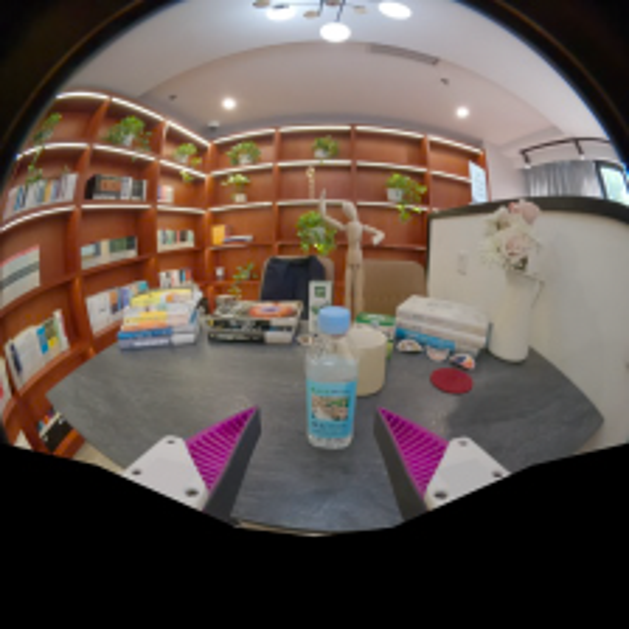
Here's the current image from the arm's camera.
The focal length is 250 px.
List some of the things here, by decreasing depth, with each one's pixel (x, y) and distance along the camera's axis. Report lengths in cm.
green potted plant: [242, 273]; 272.5 cm
green potted plant: [237, 181]; 229.2 cm
green potted plant: [313, 231]; 228.9 cm
green potted plant: [245, 153]; 214.6 cm
green potted plant: [324, 147]; 208.5 cm
green potted plant: [402, 189]; 206.0 cm
green potted plant: [183, 153]; 184.1 cm
beige chair: [388, 285]; 116.5 cm
wooden mannequin figure: [352, 228]; 52.8 cm
white flower vase: [512, 321]; 41.9 cm
white cylindrical container: [366, 343]; 40.1 cm
red round coaster: [450, 380]; 39.1 cm
clear plastic water bottle: [329, 360]; 23.9 cm

